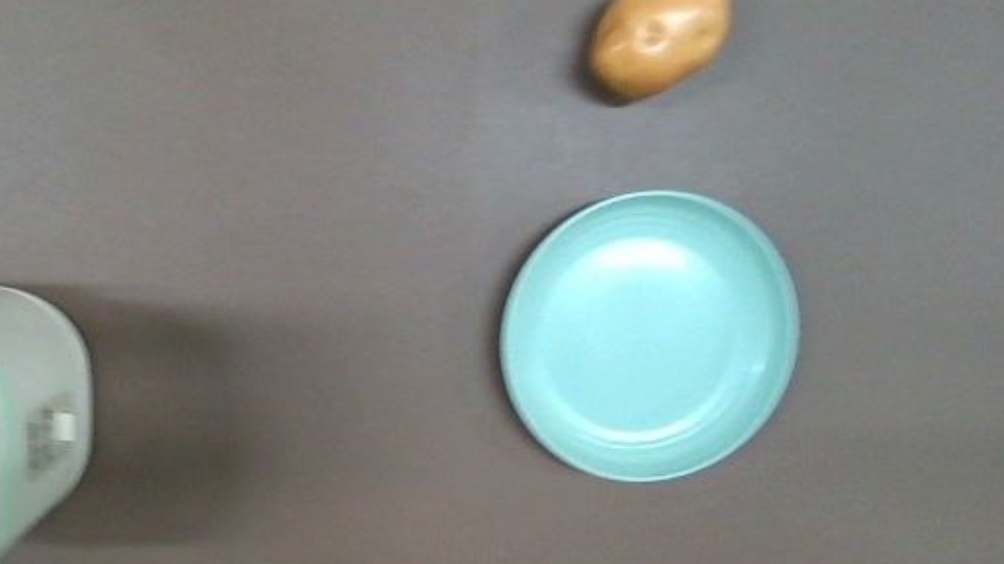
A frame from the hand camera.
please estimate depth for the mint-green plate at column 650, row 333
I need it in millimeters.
about 521 mm
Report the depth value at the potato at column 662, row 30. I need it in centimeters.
about 44.6 cm
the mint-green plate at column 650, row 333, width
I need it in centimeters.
about 20.3 cm
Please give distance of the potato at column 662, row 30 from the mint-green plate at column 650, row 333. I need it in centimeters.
about 19.3 cm
